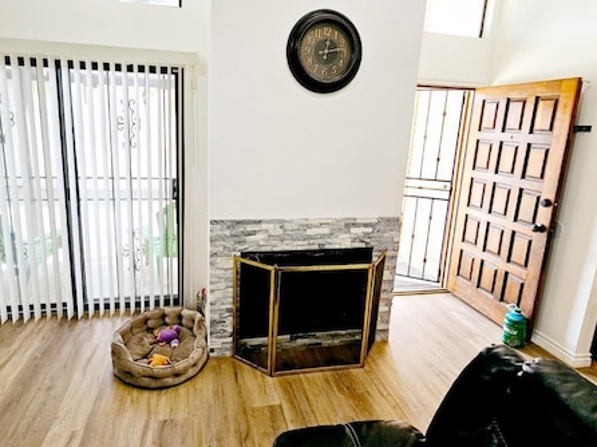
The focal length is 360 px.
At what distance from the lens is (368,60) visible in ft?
7.63

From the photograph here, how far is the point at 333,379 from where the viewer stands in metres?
2.44

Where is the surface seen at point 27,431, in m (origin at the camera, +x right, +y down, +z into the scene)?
(-1.41, 1.07, 1.81)

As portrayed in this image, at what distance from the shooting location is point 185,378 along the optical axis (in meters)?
2.26

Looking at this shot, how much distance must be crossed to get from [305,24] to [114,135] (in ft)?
5.17

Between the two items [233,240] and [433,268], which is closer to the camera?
[233,240]

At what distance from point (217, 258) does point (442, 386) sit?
5.46 feet

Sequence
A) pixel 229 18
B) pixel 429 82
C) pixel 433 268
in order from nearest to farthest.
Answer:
1. pixel 229 18
2. pixel 429 82
3. pixel 433 268

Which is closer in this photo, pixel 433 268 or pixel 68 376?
pixel 68 376

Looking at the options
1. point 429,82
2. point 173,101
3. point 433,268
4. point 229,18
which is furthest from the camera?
point 433,268

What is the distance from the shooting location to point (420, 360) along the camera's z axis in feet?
8.94

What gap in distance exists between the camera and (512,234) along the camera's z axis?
10.2 feet

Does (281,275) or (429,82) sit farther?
(429,82)

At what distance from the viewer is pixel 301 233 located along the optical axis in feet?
8.18

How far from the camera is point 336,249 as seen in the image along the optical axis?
2524 mm

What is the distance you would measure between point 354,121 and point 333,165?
1.05 ft

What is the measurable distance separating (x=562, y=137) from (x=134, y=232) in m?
3.22

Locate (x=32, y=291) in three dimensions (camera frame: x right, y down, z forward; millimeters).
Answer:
(-2084, 524, 2672)

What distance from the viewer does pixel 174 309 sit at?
276cm

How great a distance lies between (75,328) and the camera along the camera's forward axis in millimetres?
2695

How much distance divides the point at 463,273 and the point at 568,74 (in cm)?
184

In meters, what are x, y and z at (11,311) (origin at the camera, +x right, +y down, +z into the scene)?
(-2.25, 0.68, 2.67)

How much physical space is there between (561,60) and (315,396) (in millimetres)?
2967
